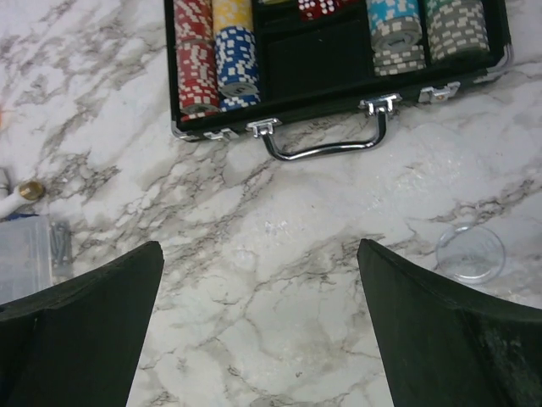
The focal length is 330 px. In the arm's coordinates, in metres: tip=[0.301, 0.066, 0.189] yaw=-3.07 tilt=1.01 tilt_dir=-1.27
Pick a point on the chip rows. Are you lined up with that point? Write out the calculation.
Chip rows: at (235, 61)
Spot straight below the gripper: (331, 242)
Gap right in the picture ~ -0.073 m
Gap up in the picture ~ 0.166 m
Picture right, in the arm's axes = (cos(yaw), sin(yaw)) = (cos(-3.07), sin(-3.07)) = (-0.997, -0.072)
Picture up, in the arm's axes = (-sin(yaw), cos(yaw)) = (0.072, -0.997)
Move = gap right * picture right + gap up * picture up = -0.073 * (-0.997, -0.072) + 0.166 * (0.072, -0.997) = (0.085, -0.160) m
New position = tip + move = (0.301, 0.066) + (0.085, -0.160) = (0.386, -0.094) m
Distance to move = sqrt(0.085**2 + (-0.160)**2) = 0.181 m
Lined up (within 0.02 m)? 0.181 >= 0.02, so no
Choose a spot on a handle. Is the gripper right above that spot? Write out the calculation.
Handle: at (326, 148)
Spot straight below the gripper: (331, 242)
Gap right in the picture ~ -0.001 m
Gap up in the picture ~ 0.087 m
Picture right, in the arm's axes = (cos(yaw), sin(yaw)) = (cos(-3.07), sin(-3.07)) = (-0.997, -0.072)
Picture up, in the arm's axes = (-sin(yaw), cos(yaw)) = (0.072, -0.997)
Move = gap right * picture right + gap up * picture up = -0.001 * (-0.997, -0.072) + 0.087 * (0.072, -0.997) = (0.007, -0.087) m
New position = tip + move = (0.301, 0.066) + (0.007, -0.087) = (0.308, -0.021) m
Distance to move = sqrt(0.007**2 + (-0.087)**2) = 0.087 m
Lined up (within 0.02 m)? 0.087 >= 0.02, so no
